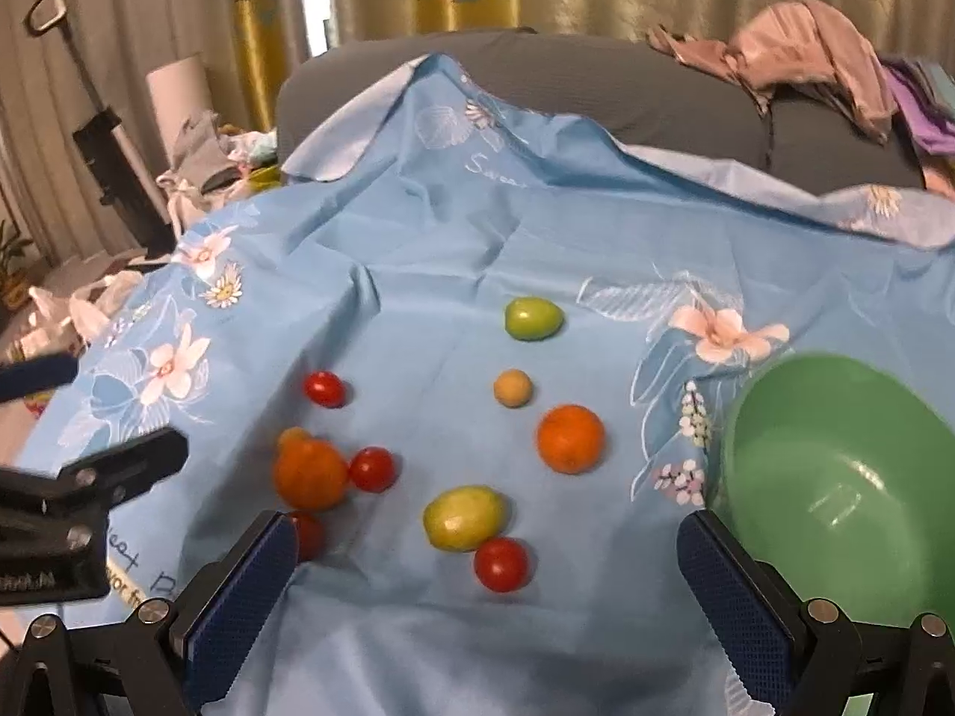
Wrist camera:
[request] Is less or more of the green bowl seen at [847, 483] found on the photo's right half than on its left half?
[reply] more
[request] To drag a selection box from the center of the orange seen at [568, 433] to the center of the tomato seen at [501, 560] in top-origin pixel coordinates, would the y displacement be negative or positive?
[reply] positive
